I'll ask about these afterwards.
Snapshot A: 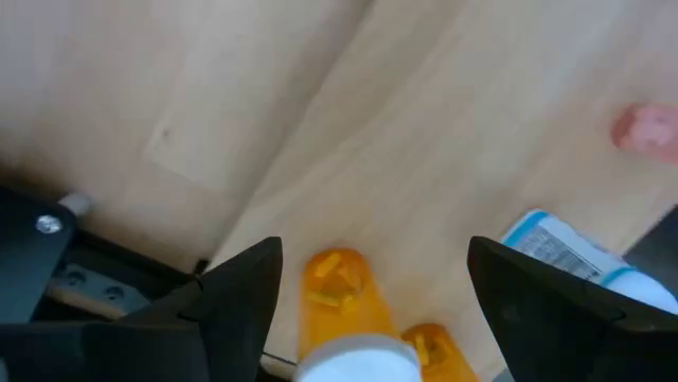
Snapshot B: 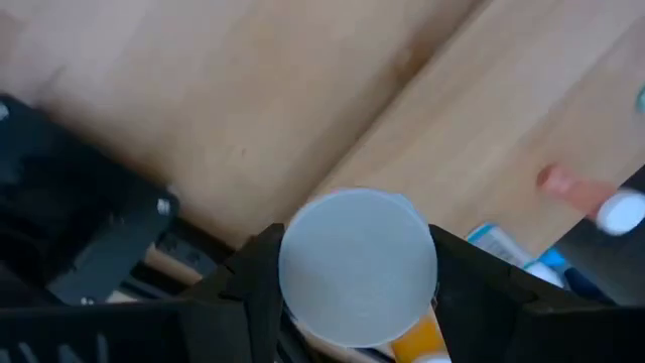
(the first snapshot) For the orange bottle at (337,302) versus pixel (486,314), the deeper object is the orange bottle at (337,302).
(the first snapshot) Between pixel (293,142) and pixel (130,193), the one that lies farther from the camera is pixel (130,193).
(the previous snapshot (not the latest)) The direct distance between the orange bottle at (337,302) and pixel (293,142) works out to 2.7 inches.
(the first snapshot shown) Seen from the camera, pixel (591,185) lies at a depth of 7.0 inches.
